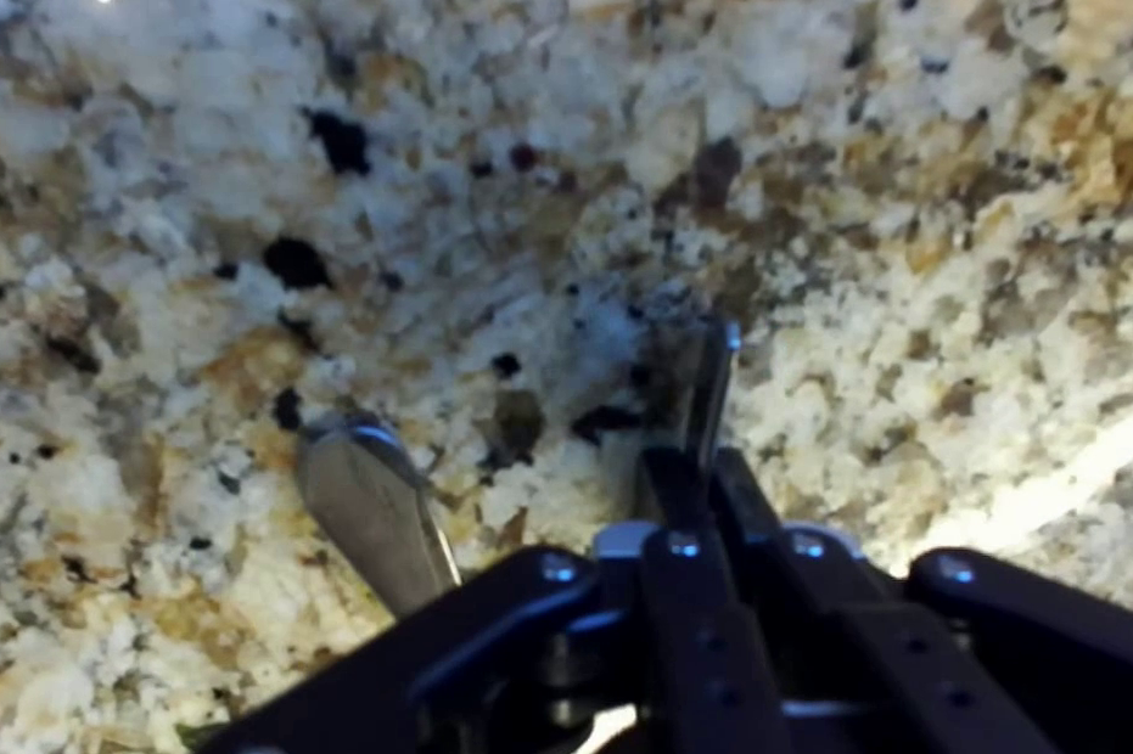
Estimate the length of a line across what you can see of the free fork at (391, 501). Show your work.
Actual size ≈ 2.2 cm
Edge pixels: (331, 541), (425, 479)
Size in the image = √((425 − 331)² + (541 − 479)²) = 113 px
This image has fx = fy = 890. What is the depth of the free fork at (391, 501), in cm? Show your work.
Distance from the camera = focal length × actual size ÷ size in the image = 890 × 2.2 ÷ 113 = 17.3 cm
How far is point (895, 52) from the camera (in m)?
0.15
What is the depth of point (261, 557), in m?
0.17
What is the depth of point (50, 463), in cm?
16.3
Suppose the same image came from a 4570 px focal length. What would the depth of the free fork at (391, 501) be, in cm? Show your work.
Distance from the camera = focal length × actual size ÷ size in the image = 4570 × 2.2 ÷ 113 = 89.0 cm
